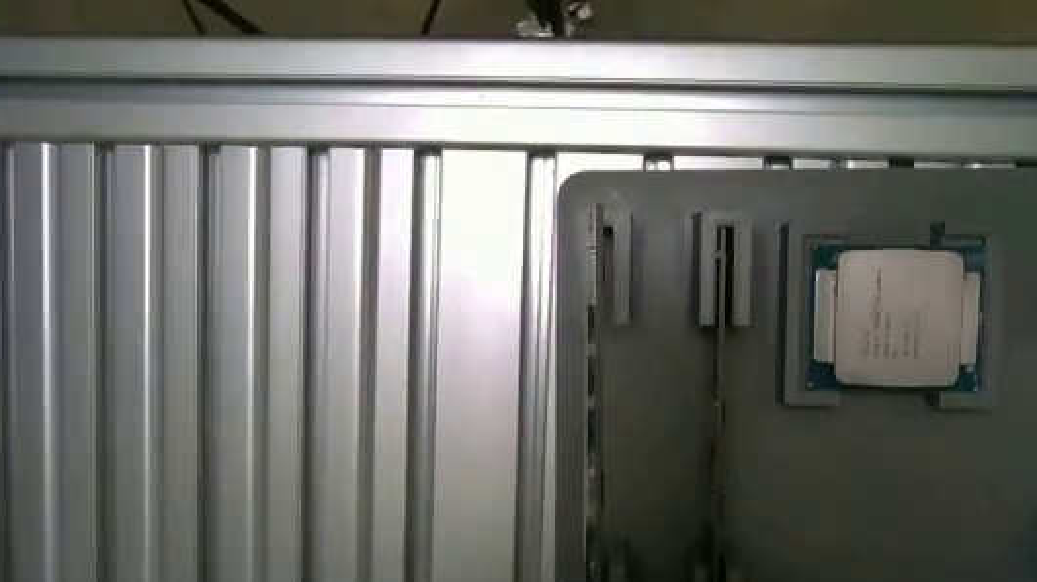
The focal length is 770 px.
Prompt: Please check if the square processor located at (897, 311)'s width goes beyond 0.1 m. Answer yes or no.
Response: no

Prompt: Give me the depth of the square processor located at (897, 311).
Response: 0.234 m

